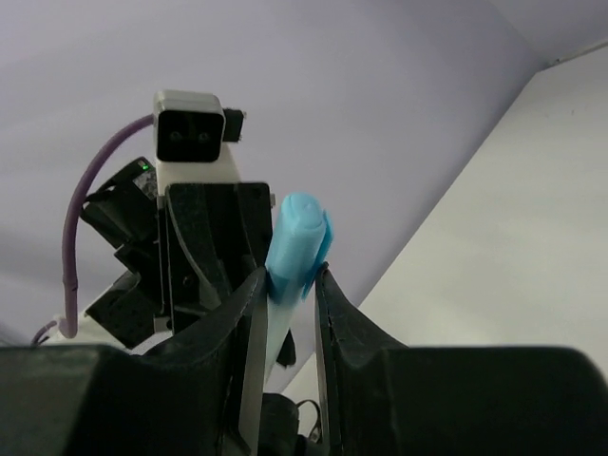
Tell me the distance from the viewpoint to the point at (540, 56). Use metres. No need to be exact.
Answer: 0.72 m.
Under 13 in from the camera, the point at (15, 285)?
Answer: No.
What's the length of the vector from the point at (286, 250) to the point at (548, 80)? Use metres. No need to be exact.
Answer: 0.65 m.
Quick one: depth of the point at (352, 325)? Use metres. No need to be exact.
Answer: 0.09 m.
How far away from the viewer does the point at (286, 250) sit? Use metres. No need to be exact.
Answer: 0.13 m.
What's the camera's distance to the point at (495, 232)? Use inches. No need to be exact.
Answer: 19 in.
